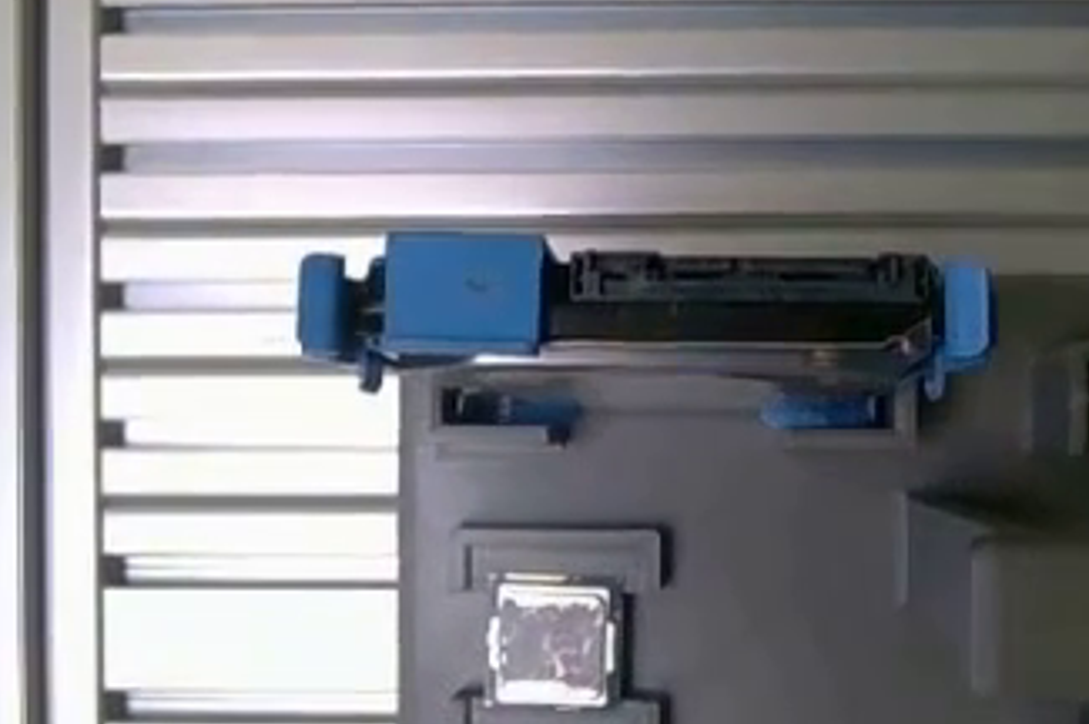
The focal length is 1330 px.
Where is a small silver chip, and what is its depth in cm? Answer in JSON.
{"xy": [554, 628], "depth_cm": 36.0}
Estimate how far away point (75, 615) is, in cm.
38.0
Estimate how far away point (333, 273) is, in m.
0.214
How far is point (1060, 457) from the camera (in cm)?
36.9
